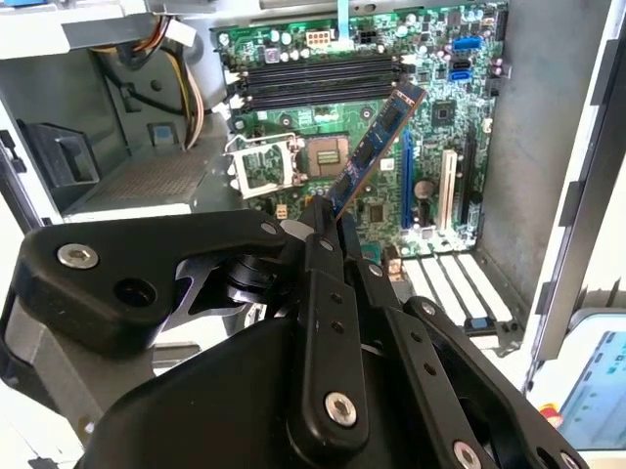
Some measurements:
Straight-line distance, pixel (440, 109) to pixel (184, 224)?
[1] 12.7 in
[2] 22.7 in
=> 1
Estimate how far from the lens pixel (504, 214) is.
[1] 26.5 in
[2] 14.5 in
=> 2
For pixel (437, 396) and pixel (440, 109), which is farther from the camera?
[1] pixel (440, 109)
[2] pixel (437, 396)
=> 1
What's the camera's distance to pixel (292, 75)?
[1] 24.8 in
[2] 13.1 in
[3] 7.0 in
[4] 46.8 in
=> 2
